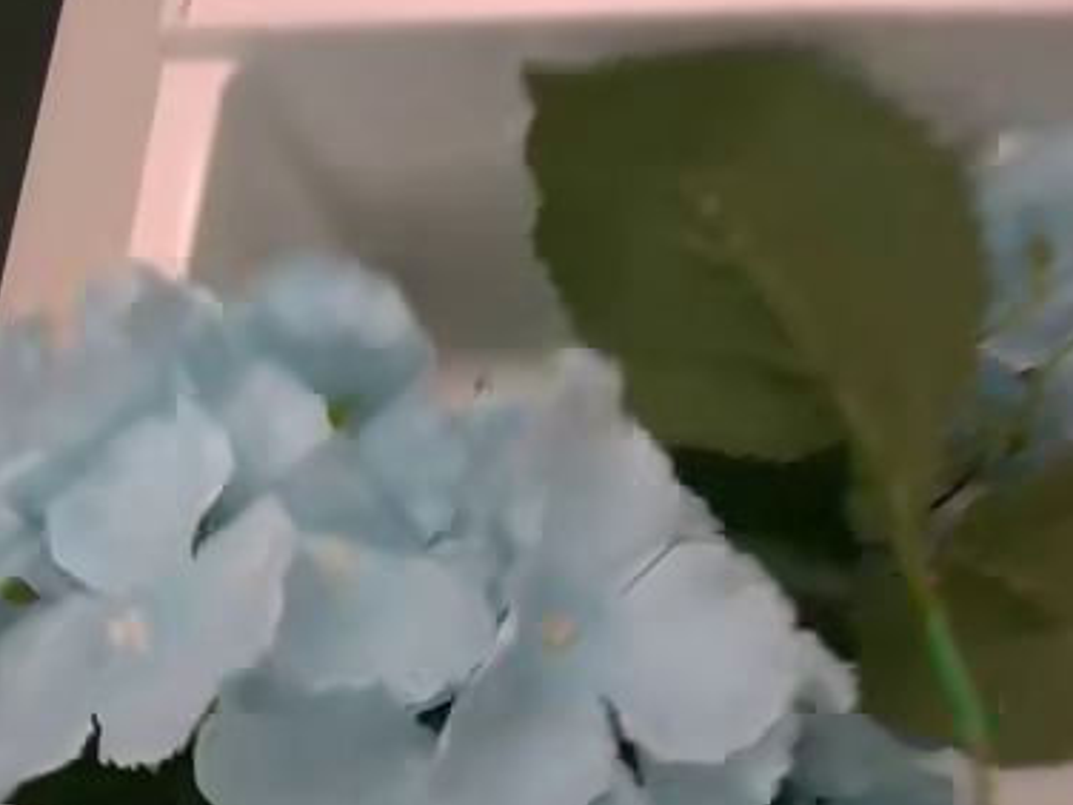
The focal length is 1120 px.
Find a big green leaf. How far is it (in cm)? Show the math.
Position in the image: (774, 255)
Edge pixels: (555, 281), (983, 281)
Apparent size = 983 - 555 = 428 px
True size ≈ 8.8 cm
Distance = focal length * true size / apparent size = 1120 * 8.8 / 428 = 23.0 cm
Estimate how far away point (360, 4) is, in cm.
23.3
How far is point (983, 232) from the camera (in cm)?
20.5
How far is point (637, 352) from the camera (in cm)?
23.9
